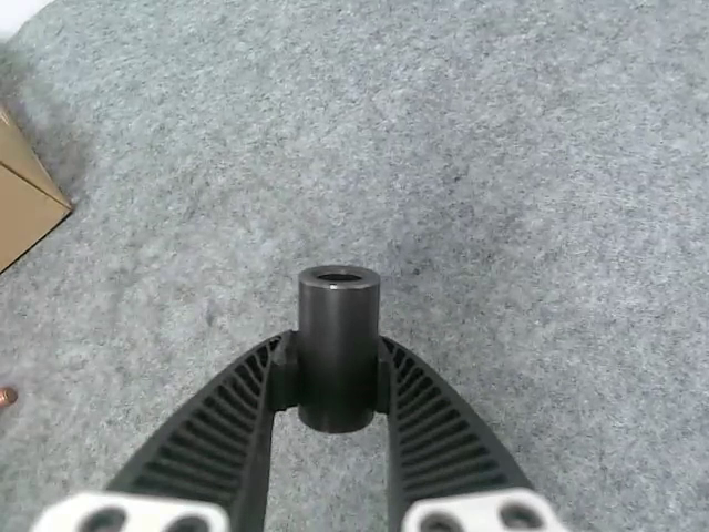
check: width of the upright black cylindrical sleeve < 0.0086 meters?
Nope.
